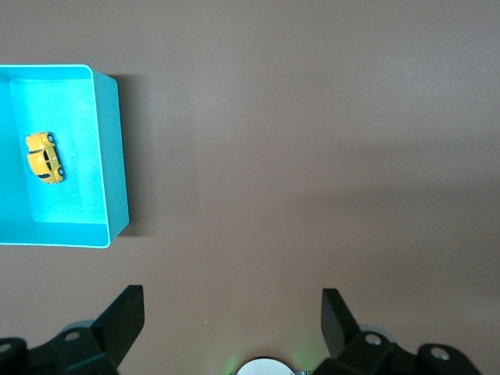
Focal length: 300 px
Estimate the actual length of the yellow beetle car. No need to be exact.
My estimate is 10cm.
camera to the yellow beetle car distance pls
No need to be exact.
I'd say 60cm.
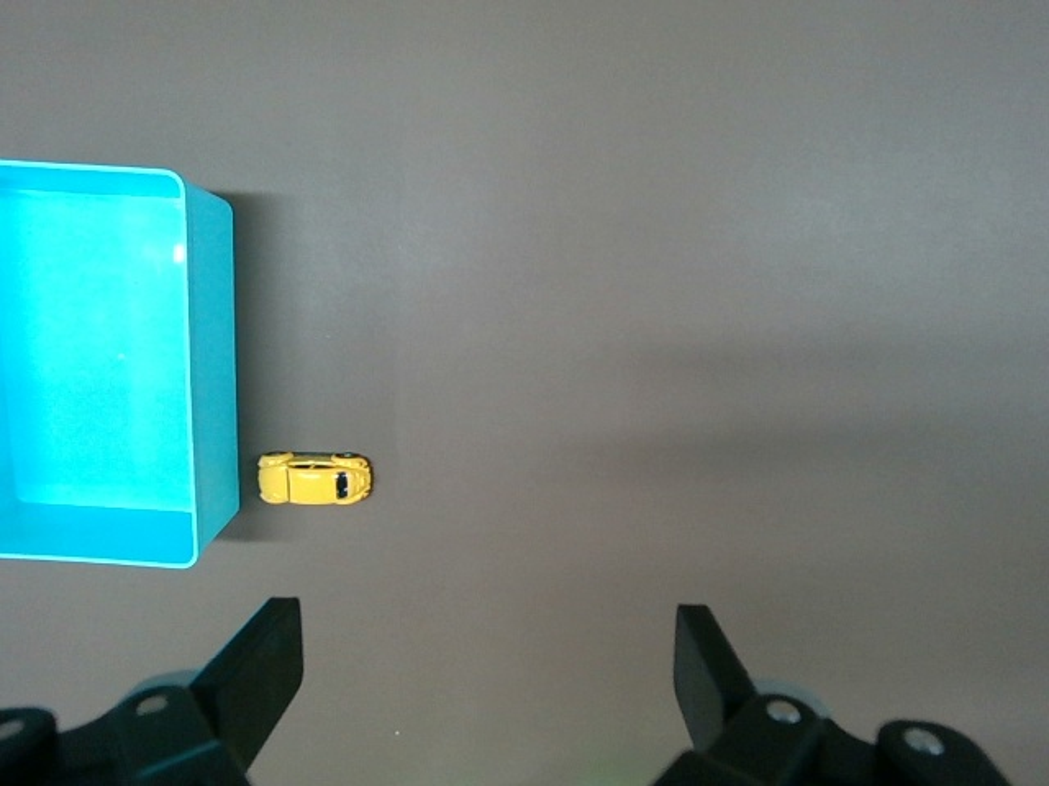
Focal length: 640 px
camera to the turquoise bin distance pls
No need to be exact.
I'd say 60cm.
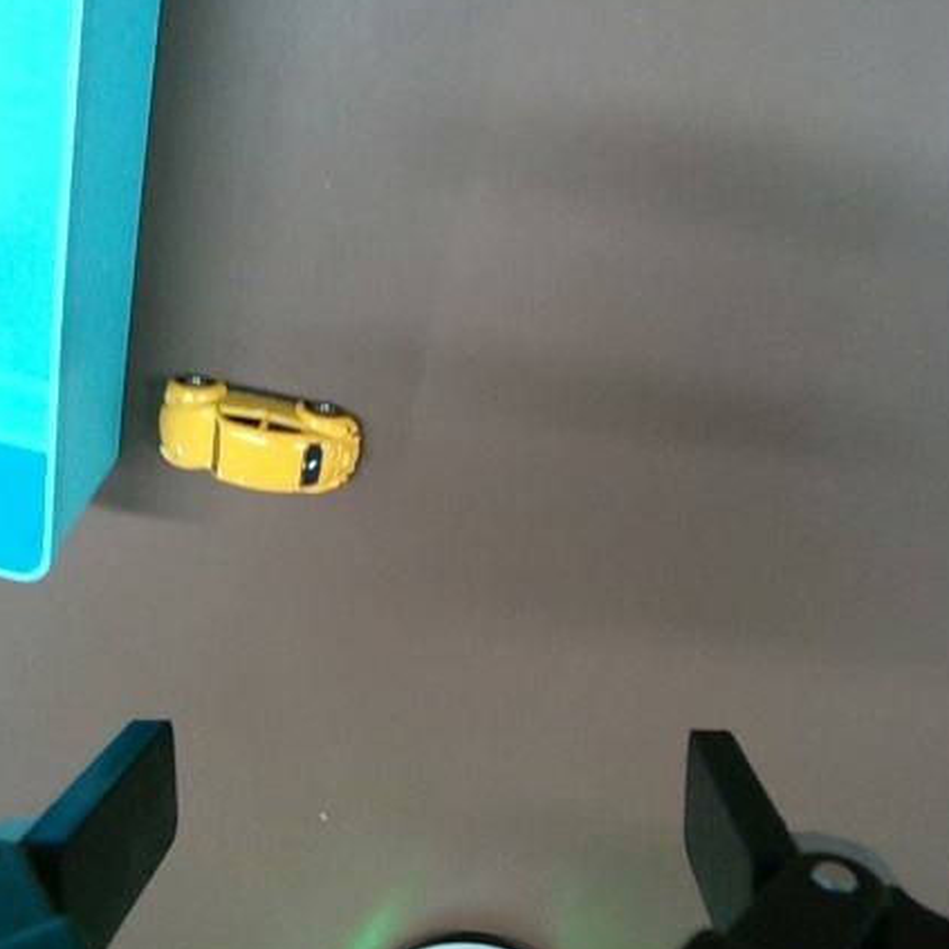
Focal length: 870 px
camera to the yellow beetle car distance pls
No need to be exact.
I'd say 45cm.
